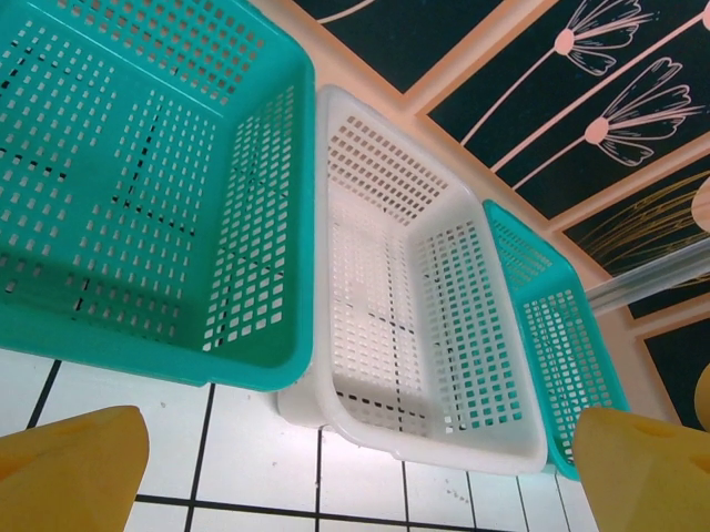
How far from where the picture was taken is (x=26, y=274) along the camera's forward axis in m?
0.267

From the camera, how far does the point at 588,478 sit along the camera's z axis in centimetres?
9.0

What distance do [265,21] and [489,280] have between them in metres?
0.351

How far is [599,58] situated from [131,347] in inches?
22.31

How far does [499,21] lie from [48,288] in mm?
489

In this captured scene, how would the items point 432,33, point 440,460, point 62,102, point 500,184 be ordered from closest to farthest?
point 440,460
point 62,102
point 432,33
point 500,184

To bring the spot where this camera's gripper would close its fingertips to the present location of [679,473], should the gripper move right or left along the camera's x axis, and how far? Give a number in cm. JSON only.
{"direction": "right", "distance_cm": 4.8}

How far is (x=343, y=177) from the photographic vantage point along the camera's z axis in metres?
0.523

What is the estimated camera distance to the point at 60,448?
71 millimetres

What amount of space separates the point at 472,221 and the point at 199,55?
355 mm

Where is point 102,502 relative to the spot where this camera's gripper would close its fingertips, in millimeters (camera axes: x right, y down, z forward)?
(-47, 9, -14)

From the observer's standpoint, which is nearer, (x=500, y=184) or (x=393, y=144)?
(x=393, y=144)

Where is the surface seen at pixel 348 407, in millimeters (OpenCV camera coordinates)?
(-4, 124, 392)

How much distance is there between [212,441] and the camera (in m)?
0.302

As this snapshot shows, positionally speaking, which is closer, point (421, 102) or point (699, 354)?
point (421, 102)

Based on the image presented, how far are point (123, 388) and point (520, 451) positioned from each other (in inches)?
12.68

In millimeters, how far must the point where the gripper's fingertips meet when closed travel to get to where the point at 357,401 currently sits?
321

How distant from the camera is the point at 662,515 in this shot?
0.228 ft

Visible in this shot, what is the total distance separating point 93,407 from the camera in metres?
0.263

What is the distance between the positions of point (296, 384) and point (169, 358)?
10.0cm

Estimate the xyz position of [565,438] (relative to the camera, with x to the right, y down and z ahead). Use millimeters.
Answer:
(297, 238, 609)

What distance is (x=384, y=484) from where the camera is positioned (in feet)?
1.262

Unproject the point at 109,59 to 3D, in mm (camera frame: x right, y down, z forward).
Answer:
(-218, -188, 389)

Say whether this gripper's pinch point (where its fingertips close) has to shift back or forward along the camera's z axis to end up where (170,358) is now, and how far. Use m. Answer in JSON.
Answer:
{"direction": "forward", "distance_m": 0.109}

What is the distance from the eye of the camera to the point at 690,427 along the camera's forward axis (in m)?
0.715

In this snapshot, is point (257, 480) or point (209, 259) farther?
point (209, 259)

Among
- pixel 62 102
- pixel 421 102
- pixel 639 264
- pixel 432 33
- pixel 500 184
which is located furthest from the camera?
pixel 639 264
